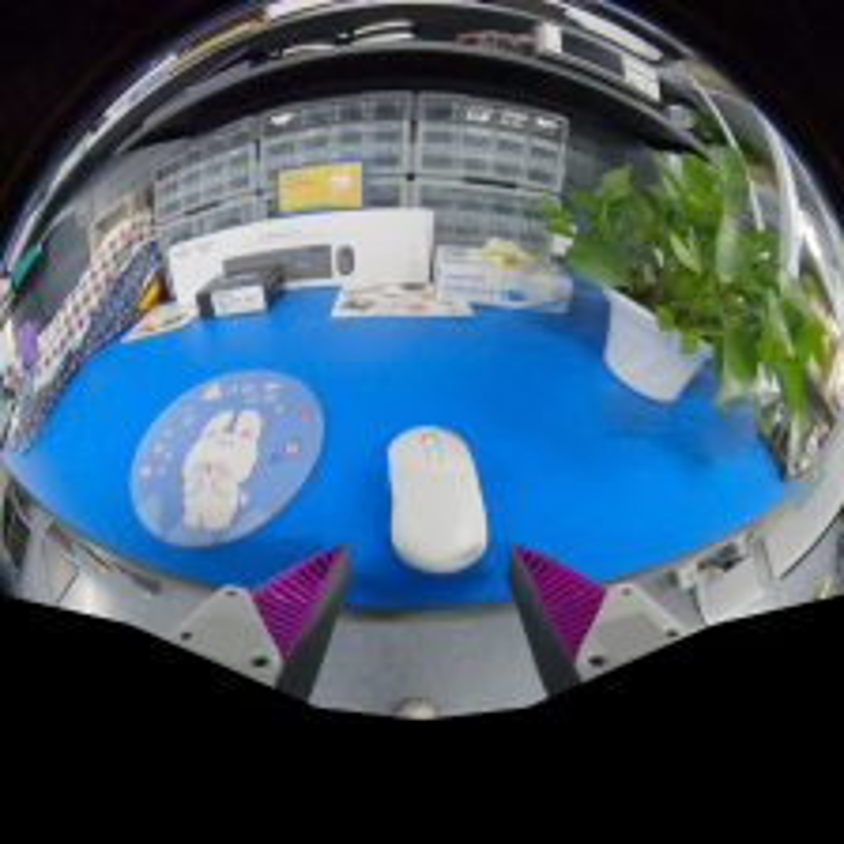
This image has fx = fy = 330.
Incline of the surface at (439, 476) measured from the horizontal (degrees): 5
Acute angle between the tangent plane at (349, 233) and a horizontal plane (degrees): 88
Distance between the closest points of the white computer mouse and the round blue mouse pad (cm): 6.1
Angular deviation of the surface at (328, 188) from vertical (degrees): 1
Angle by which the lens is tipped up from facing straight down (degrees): 46
